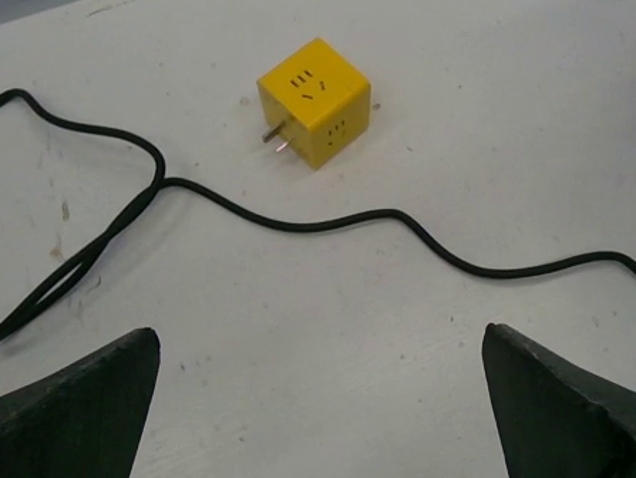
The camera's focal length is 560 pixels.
The surface at <9, 26> appears at a camera distance of 50.0 centimeters.
The distance from the camera to the table located at <528, 24> is 47.1 centimeters.
The yellow plug-cube located at <313, 103> is at a depth of 38.4 centimeters.
The camera is separated from the surface at <382, 206> by 41.7 centimeters.
The surface at <258, 111> appears at a camera distance of 45.3 centimeters.
A string stretched from the yellow plug-cube located at <313, 103> to the table located at <528, 24> would measure 22.5 centimeters.
From the surface at <454, 144> to the surface at <315, 125> it is 12.1 centimeters.
The distance from the surface at <9, 26> to the surface at <258, 111> is 24.2 centimeters.
